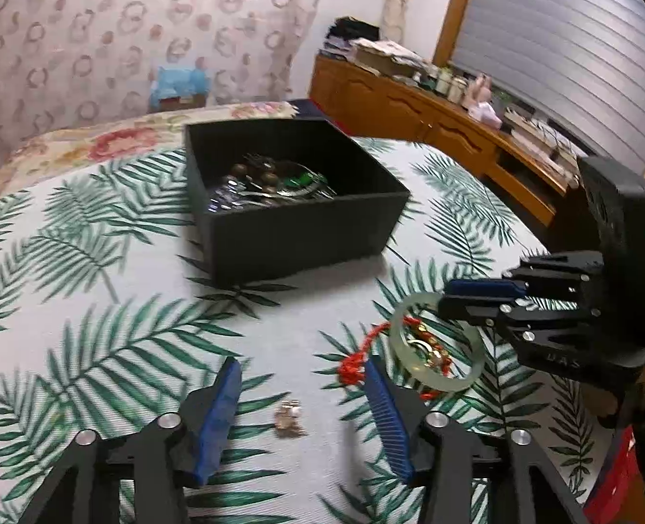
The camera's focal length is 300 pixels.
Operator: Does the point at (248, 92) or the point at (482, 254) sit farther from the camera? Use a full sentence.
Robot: Of the point at (248, 92) and the point at (482, 254), the camera is farther from the point at (248, 92).
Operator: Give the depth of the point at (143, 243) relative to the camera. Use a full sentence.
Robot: The distance between the lens and the point at (143, 243) is 7.1 inches.
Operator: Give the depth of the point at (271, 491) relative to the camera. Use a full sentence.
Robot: The distance between the lens and the point at (271, 491) is 3.9 inches.
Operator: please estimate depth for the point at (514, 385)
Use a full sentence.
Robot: The range from the camera to the point at (514, 385) is 6.6 inches.
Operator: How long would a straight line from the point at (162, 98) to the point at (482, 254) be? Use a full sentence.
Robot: Measured point to point, the point at (162, 98) and the point at (482, 254) are 75.4 inches apart.
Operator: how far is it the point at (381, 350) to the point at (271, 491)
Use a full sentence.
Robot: The direct distance between the point at (381, 350) and the point at (271, 491) works out to 3.9 inches.
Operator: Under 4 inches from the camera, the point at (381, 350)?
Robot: No
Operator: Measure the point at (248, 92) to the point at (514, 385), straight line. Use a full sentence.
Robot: As the crow flies, the point at (248, 92) to the point at (514, 385) is 86.5 inches.
